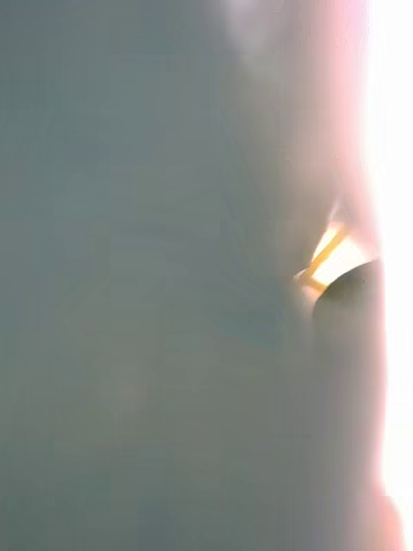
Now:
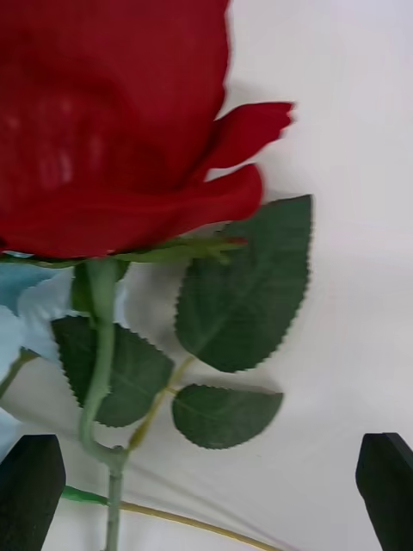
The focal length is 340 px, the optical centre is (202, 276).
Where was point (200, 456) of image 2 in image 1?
out of view
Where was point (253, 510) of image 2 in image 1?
out of view
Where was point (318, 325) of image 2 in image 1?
out of view
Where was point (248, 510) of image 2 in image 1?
out of view
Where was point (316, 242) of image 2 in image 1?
out of view
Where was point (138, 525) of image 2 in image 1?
out of view
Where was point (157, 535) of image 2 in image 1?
out of view
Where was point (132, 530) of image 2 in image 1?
out of view
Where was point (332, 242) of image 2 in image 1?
out of view
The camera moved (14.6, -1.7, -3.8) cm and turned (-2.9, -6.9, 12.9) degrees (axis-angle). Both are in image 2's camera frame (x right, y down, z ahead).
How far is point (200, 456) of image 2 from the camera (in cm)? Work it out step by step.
In image 1: out of view, so can't triangulate
Depth by eye: about 16.3 cm
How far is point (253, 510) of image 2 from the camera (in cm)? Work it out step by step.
In image 1: out of view, so can't triangulate
Depth by eye: about 17.8 cm
